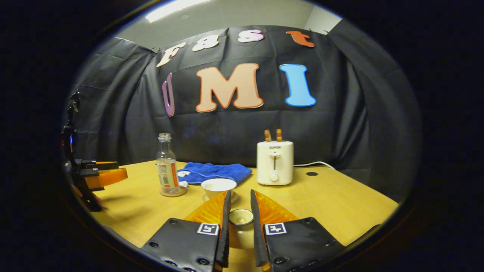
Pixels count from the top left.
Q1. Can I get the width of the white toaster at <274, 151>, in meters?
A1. Maybe 0.128 meters.

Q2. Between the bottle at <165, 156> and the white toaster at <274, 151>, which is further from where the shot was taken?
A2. The white toaster is further away.

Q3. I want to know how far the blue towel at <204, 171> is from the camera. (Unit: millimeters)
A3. It's 484 millimeters away.

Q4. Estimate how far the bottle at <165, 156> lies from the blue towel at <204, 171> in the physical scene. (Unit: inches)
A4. That's roughly 9.0 inches.

